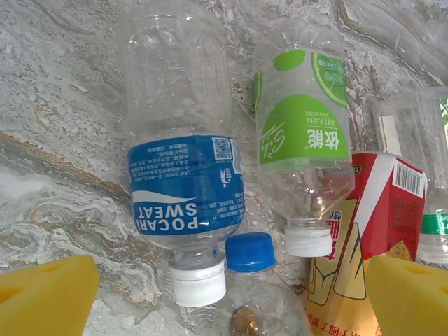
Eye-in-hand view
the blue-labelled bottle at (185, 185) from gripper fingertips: 2.0 in
